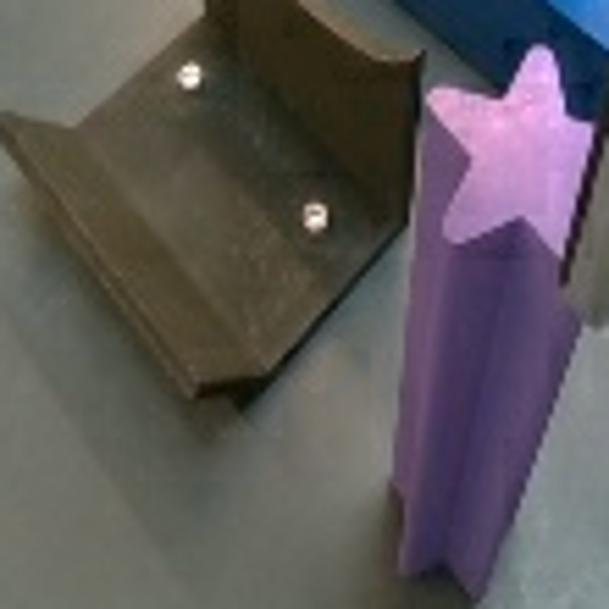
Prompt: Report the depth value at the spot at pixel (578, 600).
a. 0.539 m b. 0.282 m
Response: b. 0.282 m

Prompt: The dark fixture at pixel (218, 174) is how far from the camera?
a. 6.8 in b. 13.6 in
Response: b. 13.6 in

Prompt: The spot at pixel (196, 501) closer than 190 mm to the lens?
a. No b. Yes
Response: a. No

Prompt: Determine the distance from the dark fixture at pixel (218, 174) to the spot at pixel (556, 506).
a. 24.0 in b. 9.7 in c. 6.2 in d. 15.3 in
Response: c. 6.2 in

